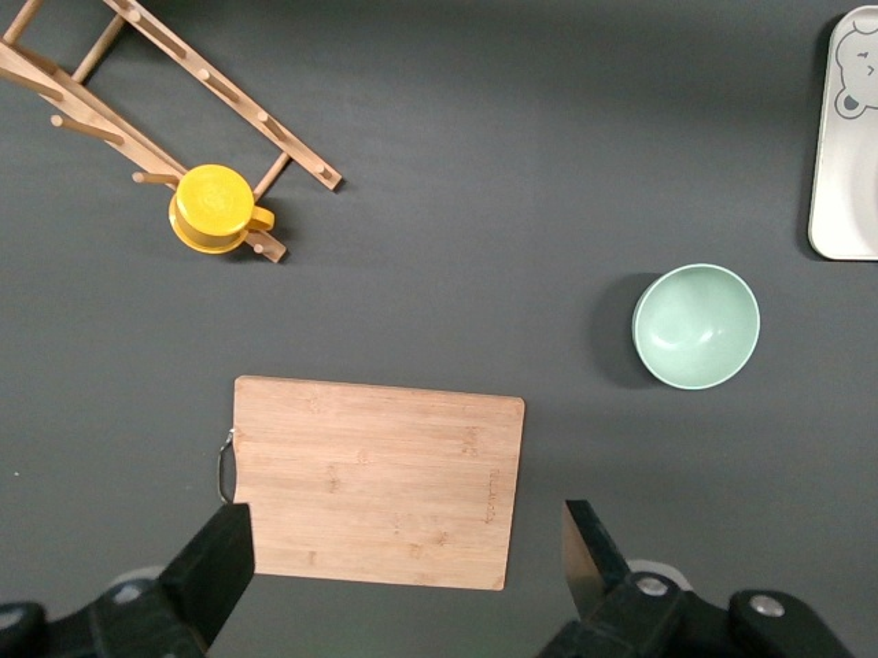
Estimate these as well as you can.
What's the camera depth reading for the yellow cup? 19 inches, roughly.
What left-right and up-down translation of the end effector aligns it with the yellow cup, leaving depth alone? 8 inches to the left and 6 inches up.
